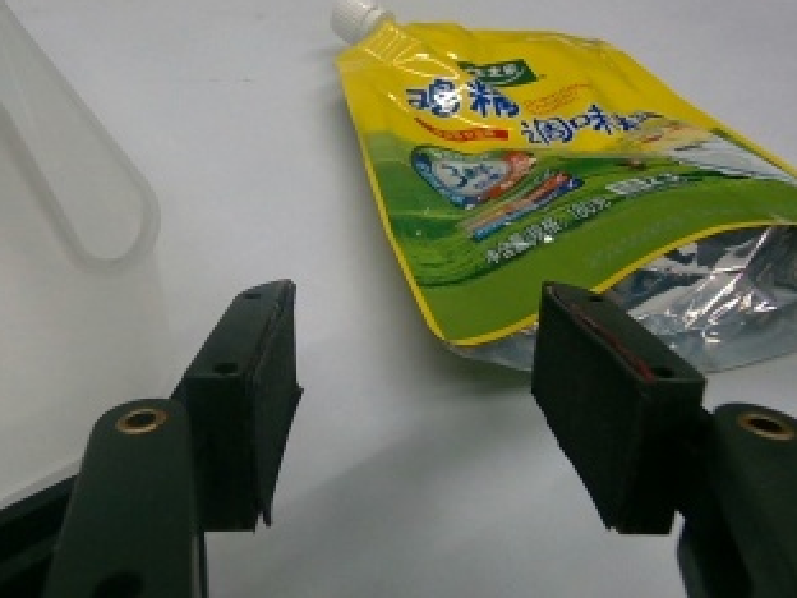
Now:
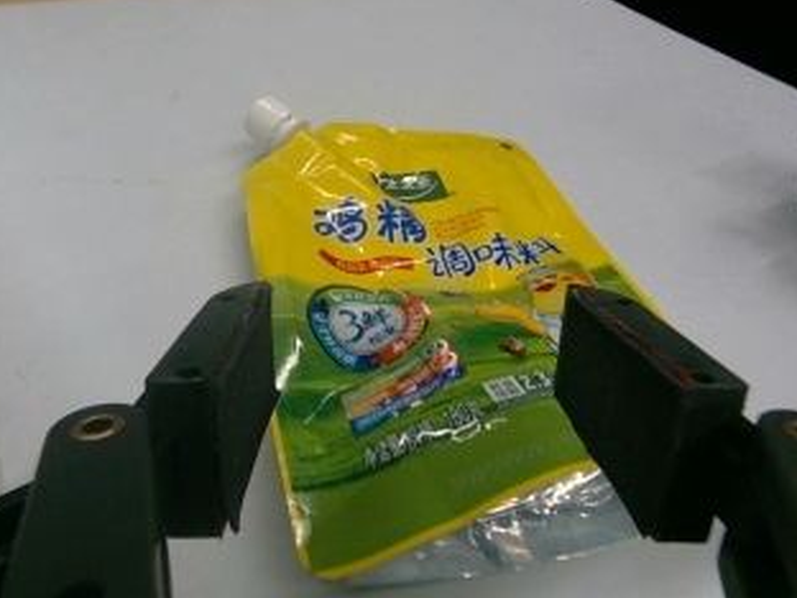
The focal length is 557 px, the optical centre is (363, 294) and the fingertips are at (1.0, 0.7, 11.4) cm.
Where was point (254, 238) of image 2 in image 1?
[352, 104]
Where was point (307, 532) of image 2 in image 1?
[437, 314]
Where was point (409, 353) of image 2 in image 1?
[520, 185]
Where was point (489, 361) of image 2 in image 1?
[608, 173]
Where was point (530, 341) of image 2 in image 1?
[647, 160]
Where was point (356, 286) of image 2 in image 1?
[455, 149]
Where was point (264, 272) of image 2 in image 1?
[365, 129]
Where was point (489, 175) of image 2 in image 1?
[577, 61]
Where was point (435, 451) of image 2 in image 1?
[562, 240]
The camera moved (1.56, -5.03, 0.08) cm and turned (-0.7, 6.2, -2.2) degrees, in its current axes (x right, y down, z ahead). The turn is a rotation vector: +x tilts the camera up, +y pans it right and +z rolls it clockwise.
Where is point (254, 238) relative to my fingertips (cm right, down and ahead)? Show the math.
Same point in image 1: (352, 104)
Lens distortion: small
With the camera's turn undone = (352, 104) rotated by (0.7, -6.2, 2.2) degrees = (299, 93)
Parallax in y = 93 - 238 = -145 px
Pixels from centre = 93 - 294 = -201 px
Depth = (focal length · move down - pixels from centre · move ahead) / parallax = (557 · (-5.03) - (-201) · 0.08) / (-145) = (-2801.71 - (-16.08)) / (-145) = -2785.63 / (-145) = 19.2 cm
Right of the camera = (x - centre x) · depth / focal length = (254 - 363) · 19.2 / 557 = -3.8 cm
Down from the camera = (y - centre y) · depth / focal length = (238 - 294) · 19.2 / 557 = -1.9 cm
From the fingertips = (right, down, depth) - fingertips = (-3.8, -1.9, 19.2) - (1.0, 0.7, 11.4) = (-4.8, -2.6, 7.8) cm
Would closing now pinch that exact spot? no
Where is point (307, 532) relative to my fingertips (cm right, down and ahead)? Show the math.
Same point in image 1: (437, 314)
Lens distortion: small
With the camera's turn undone = (437, 314) rotated by (0.7, -6.2, 2.2) degrees = (376, 309)
Parallax in y = 309 - 532 = -223 px
Pixels from centre = 309 - 294 = 15 px
Depth = (focal length · move down - pixels from centre · move ahead) / parallax = (557 · (-5.03) - 15 · 0.08) / (-223) = (-2801.71 - 1.2) / (-223) = -2802.91 / (-223) = 12.6 cm
Right of the camera = (x - centre x) · depth / focal length = (307 - 363) · 12.6 / 557 = -1.3 cm
Down from the camera = (y - centre y) · depth / focal length = (532 - 294) · 12.6 / 557 = 5.4 cm
From the fingertips = (right, down, depth) - fingertips = (-1.3, 5.4, 12.6) - (1.0, 0.7, 11.4) = (-2.3, 4.7, 1.2) cm
Would closing now pinch that exact spot? no
